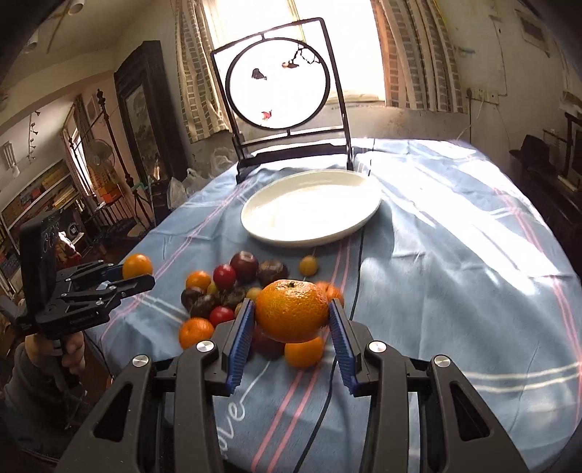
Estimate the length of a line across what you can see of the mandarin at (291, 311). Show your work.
Real size ≈ 3.6 cm
Endpoints: (291, 279), (291, 344)
Size in the image = 344 - 279 = 65 px
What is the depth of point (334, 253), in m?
0.32
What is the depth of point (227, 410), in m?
0.16
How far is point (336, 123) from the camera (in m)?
1.15
